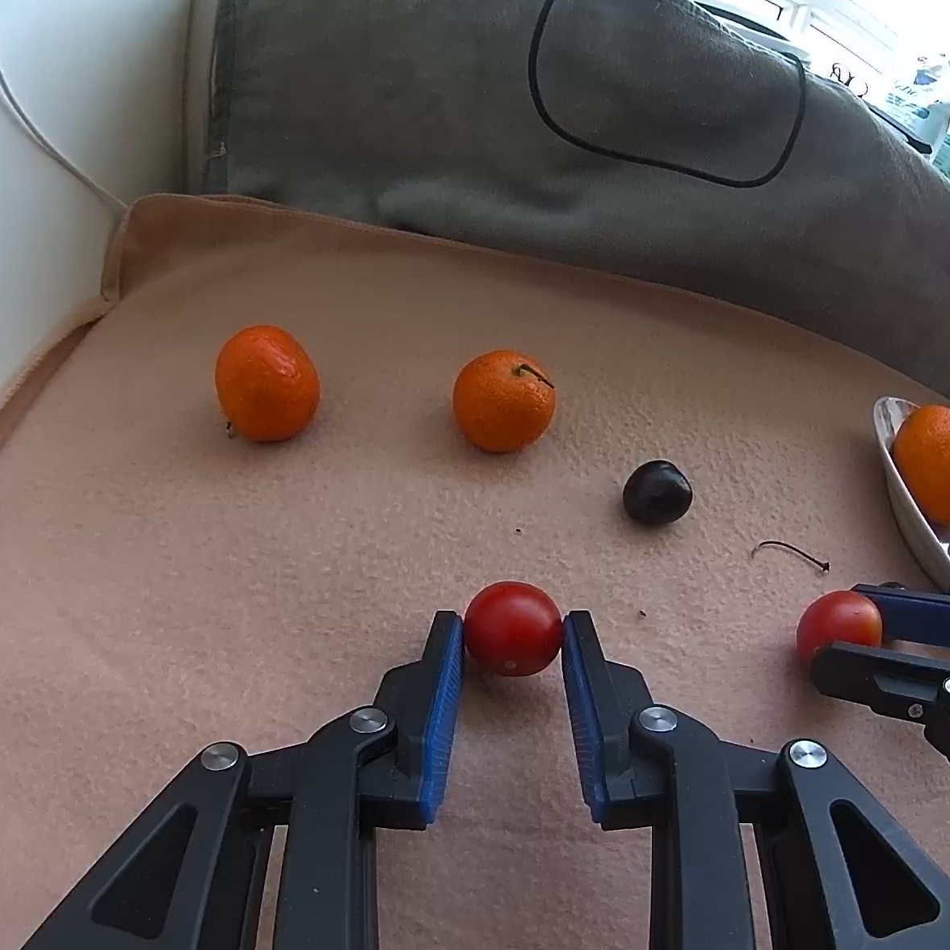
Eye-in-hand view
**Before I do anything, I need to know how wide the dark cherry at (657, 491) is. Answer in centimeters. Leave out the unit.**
2.5

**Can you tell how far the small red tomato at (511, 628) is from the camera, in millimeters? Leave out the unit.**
115

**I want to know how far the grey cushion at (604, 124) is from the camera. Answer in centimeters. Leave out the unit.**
20.5

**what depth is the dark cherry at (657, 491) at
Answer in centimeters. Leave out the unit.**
16.7

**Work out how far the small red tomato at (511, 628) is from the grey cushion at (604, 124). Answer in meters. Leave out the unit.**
0.250

